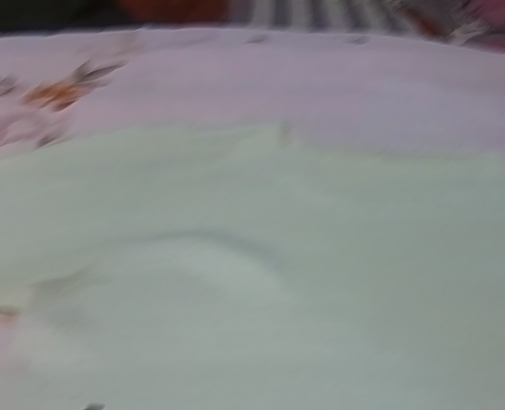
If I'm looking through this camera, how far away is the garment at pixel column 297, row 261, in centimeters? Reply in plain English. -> Estimated at 26.6cm.
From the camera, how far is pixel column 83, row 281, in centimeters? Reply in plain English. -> Pixel column 83, row 281 sits about 25.3cm away.
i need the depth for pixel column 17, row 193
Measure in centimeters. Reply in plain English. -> It's about 30.7cm away.
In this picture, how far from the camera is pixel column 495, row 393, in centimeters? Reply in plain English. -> It's roughly 20.5cm from the lens.
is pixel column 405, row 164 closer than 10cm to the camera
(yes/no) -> No
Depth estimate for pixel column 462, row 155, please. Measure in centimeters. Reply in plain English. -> 35.2cm.
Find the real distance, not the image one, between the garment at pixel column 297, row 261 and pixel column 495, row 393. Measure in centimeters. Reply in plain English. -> Straight line: 11.8cm.
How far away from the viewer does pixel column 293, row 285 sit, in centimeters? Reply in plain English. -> It's 25.4cm away.
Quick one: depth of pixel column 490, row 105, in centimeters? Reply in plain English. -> I'd estimate 41.9cm.
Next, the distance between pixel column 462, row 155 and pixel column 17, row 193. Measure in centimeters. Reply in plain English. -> The distance is about 30.0cm.
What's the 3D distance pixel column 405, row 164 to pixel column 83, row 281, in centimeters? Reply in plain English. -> It's about 21.4cm.
